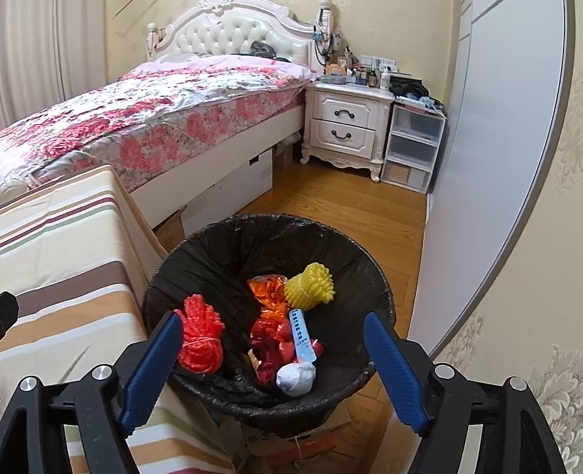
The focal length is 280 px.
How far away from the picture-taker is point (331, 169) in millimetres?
1850

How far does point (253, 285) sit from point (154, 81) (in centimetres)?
169.3

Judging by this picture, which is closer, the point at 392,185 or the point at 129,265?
the point at 129,265

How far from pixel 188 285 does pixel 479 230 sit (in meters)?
0.537

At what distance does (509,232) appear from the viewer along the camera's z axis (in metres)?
0.326

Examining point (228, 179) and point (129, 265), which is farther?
point (228, 179)

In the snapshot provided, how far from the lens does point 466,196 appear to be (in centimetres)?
66.0

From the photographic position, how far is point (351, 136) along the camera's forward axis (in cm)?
163.1

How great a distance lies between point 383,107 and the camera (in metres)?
1.464

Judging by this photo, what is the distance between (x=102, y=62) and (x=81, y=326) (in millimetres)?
3459

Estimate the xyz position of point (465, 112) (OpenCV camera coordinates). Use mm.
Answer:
(667, -469, 848)

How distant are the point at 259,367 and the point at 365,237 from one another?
1088 mm

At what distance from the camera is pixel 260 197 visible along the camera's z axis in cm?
153.1

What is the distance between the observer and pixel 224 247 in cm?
38.6

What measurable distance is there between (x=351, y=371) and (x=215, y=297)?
7.36 inches

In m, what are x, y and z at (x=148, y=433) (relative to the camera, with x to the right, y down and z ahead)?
(-0.077, 0.109, 0.112)

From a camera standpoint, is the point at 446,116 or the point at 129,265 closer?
the point at 129,265

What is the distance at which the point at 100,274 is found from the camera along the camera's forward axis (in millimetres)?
200

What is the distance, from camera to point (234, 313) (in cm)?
35.6

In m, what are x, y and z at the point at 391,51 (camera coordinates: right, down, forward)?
(0.718, -1.295, 1.573)

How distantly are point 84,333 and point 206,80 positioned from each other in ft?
4.401

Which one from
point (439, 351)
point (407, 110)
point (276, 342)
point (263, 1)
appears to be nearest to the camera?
point (276, 342)

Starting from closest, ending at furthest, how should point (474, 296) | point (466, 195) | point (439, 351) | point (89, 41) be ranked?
1. point (474, 296)
2. point (439, 351)
3. point (466, 195)
4. point (89, 41)
